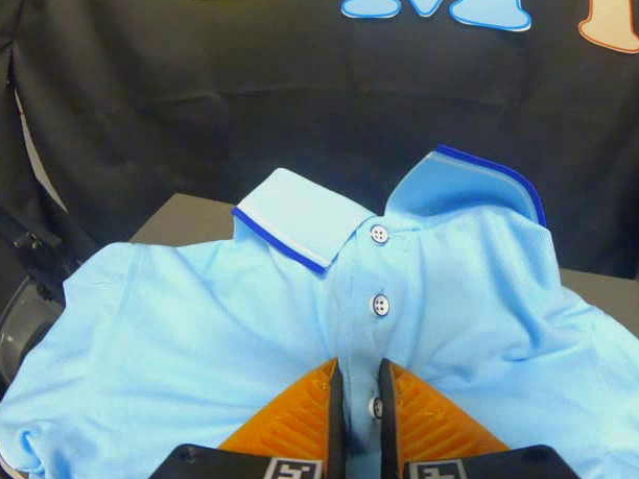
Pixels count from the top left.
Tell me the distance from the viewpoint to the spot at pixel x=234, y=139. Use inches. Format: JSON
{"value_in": 29.4}

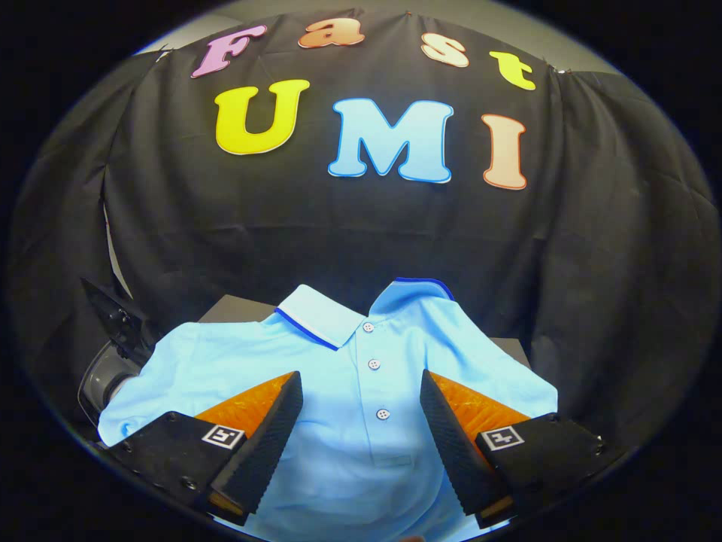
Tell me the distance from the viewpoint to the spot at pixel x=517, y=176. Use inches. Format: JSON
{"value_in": 24.0}

